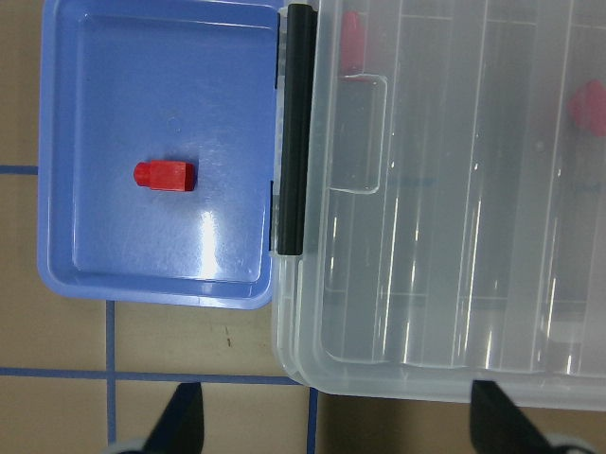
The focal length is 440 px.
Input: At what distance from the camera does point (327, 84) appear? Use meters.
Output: around 0.320 meters
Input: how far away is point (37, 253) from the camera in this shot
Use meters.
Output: around 0.472 meters
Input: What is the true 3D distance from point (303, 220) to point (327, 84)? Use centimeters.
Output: around 10.1 centimeters
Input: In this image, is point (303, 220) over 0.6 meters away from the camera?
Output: no
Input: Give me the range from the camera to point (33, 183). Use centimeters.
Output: around 49.1 centimeters
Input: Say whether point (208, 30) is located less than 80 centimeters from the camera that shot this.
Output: yes
